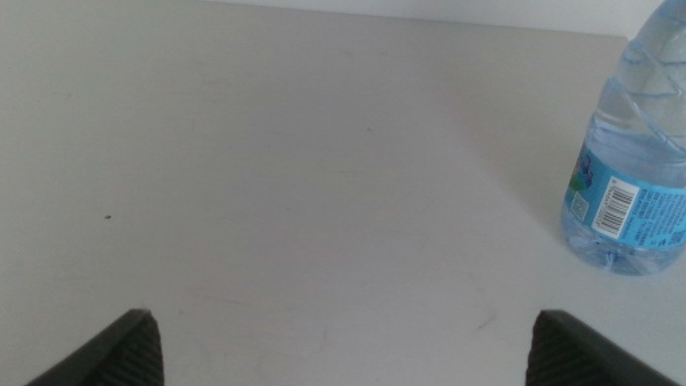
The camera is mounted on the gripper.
(1) The gripper tips — how far from the bottle at [666, 127] (cm)?
Solution: 23.0
